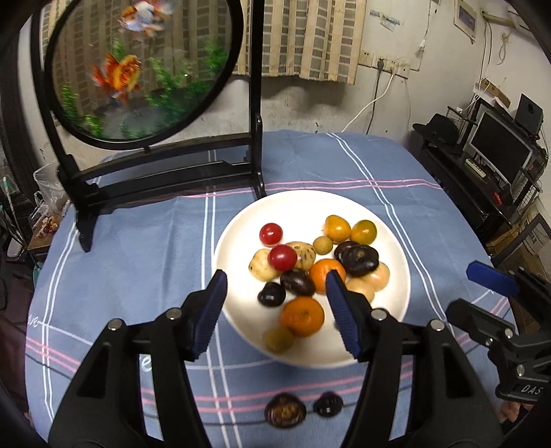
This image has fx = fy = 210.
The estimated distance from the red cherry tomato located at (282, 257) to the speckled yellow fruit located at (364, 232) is 5.3 inches.
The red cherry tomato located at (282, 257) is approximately 1.1 inches in width.
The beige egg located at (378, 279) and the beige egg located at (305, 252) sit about 4.0 inches from each other.
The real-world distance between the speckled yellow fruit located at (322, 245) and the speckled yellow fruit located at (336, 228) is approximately 1.3 inches.
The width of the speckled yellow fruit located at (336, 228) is 1.7 inches.
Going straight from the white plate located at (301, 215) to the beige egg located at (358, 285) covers 5.6 inches.
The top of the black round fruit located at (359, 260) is 1.9 inches above the tabletop.
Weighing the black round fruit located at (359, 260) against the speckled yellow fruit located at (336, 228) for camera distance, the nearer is the black round fruit.
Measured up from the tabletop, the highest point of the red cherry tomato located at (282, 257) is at 2.2 inches.
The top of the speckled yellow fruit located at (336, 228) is 1.1 inches above the tabletop.
